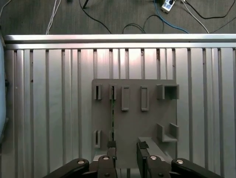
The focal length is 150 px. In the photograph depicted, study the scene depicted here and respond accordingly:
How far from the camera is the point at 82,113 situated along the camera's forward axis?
1.186 ft

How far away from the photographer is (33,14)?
120.9 cm

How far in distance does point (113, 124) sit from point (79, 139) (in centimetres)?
9.3

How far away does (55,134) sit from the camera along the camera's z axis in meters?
0.359

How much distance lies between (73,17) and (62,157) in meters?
1.173

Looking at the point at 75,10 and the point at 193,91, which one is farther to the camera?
the point at 75,10

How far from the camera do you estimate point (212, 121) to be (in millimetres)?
367

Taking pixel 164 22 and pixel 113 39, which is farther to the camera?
pixel 164 22

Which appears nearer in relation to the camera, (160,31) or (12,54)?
(12,54)

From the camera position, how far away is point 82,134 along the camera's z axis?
36.0 centimetres

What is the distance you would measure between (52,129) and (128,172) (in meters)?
0.215

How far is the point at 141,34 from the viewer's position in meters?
0.367

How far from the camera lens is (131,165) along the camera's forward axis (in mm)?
356

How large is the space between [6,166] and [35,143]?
9.1cm

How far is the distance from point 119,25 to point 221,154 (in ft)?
3.691

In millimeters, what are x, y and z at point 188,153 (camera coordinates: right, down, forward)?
(179, 156, 364)

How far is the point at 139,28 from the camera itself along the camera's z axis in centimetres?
121.3

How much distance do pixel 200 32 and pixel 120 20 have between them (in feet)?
2.281

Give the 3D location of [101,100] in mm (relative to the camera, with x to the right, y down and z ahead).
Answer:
(-39, 22, 356)

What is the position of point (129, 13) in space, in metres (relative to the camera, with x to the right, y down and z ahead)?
(0.099, -0.645, 1.213)

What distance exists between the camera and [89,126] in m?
0.361
